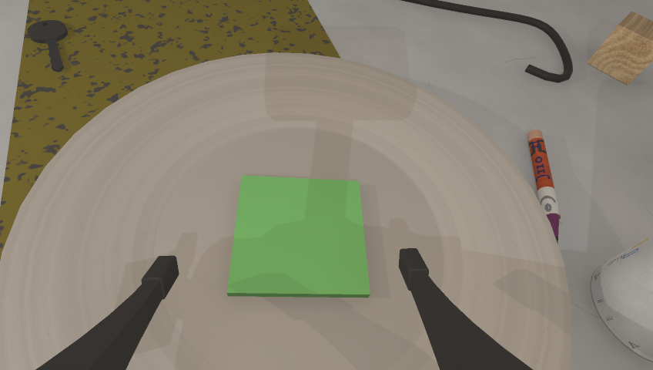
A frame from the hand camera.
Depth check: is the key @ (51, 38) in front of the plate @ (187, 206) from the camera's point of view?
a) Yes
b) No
b
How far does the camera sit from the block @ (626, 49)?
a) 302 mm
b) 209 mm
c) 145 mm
a
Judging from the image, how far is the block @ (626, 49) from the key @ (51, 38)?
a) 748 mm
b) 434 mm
b
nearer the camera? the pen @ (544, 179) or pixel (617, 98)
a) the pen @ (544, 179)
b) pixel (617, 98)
a
